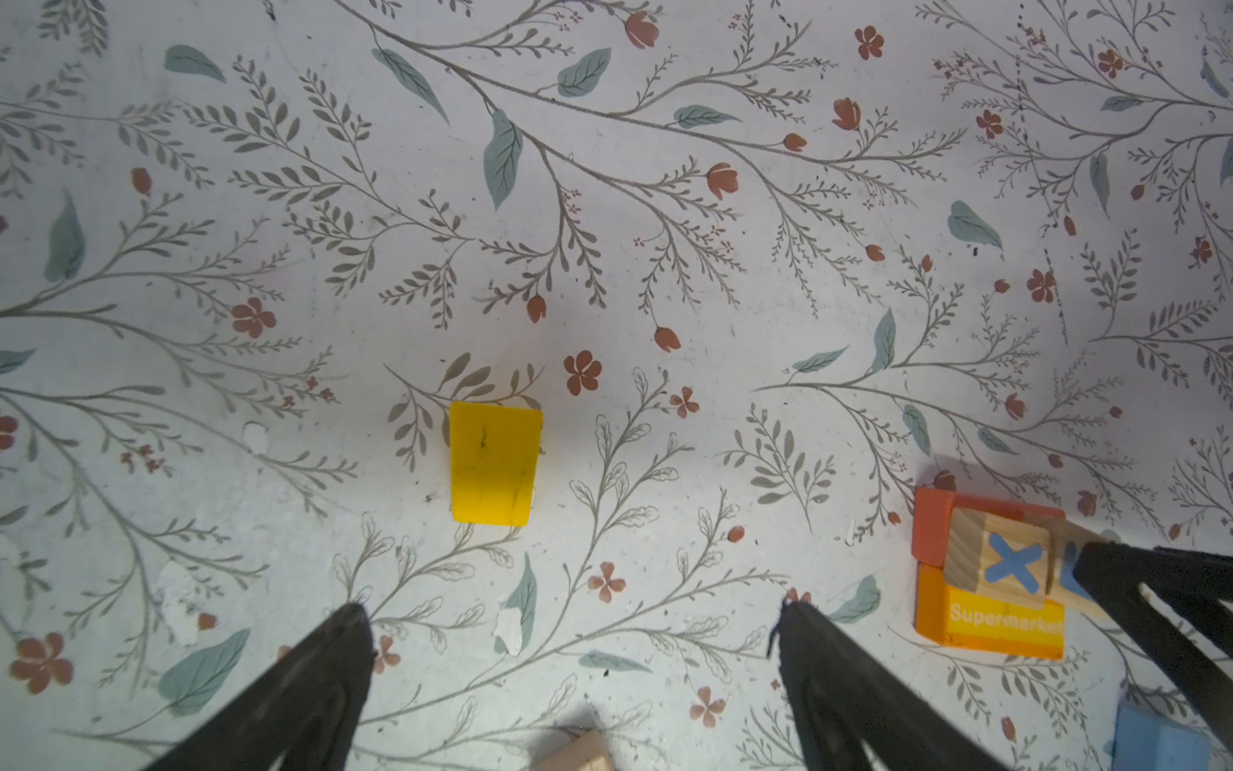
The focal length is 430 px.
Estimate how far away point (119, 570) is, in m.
0.152
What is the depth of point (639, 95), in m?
0.196
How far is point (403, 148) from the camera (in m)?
0.180
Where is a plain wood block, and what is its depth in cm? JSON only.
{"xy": [995, 547], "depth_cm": 16.5}
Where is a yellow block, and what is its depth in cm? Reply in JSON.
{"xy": [494, 435], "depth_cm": 14.1}
